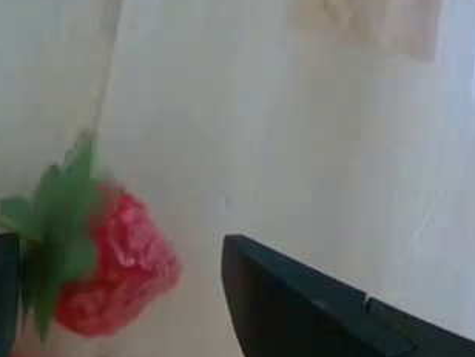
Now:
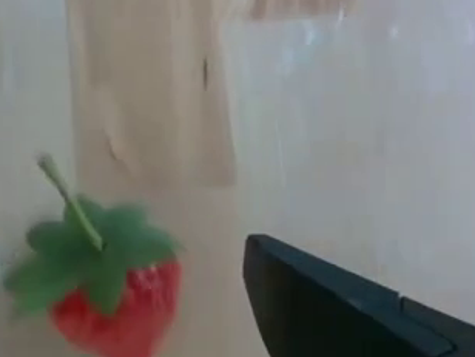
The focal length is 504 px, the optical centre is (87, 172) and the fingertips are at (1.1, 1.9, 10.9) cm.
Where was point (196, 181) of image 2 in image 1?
[395, 51]
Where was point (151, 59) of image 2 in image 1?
out of view
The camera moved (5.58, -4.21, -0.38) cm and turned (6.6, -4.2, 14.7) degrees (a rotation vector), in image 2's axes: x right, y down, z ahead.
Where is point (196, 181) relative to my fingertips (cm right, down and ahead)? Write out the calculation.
Same point in image 1: (395, 51)
Lens distortion: small
With the camera's turn undone = (395, 51) rotated by (-6.6, 4.2, -14.7) degrees = (403, 27)
Parallax in x = 403 - 196 = 207 px
Pixels from centre = 403 - 87 = 316 px
Depth = (focal length · move right - pixels from centre · move ahead) / parallax = (504 · 5.58 - 316 · (-0.38)) / 207 = (2812.32 - (-120.08)) / 207 = 2932.4 / 207 = 14.2 cm
Right of the camera = (x - centre x) · depth / focal length = (196 - 87) · 14.2 / 504 = 3.1 cm
Down from the camera = (y - centre y) · depth / focal length = (181 - 172) · 14.2 / 504 = 0.3 cm
From the fingertips = (right, down, depth) - fingertips = (3.1, 0.3, 14.2) - (1.1, 1.9, 10.9) = (2.0, -1.6, 3.3) cm
Between the fingers? no
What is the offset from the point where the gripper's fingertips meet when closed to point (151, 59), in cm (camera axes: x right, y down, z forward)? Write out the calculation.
Same point in image 1: out of view, so can't triangulate
Estimated depth ≈ 14.7 cm
Right of the camera = (x - centre x) · depth / focal length = (151 - 87) · 14.7 / 504 = 1.9 cm
Down from the camera = (y - centre y) · depth / focal length = (59 - 172) · 14.7 / 504 = -3.3 cm
From the fingertips = (right, down, depth) - fingertips = (1.9, -3.3, 14.7) - (1.1, 1.9, 10.9) = (0.8, -5.2, 3.8) cm
Between the fingers? no
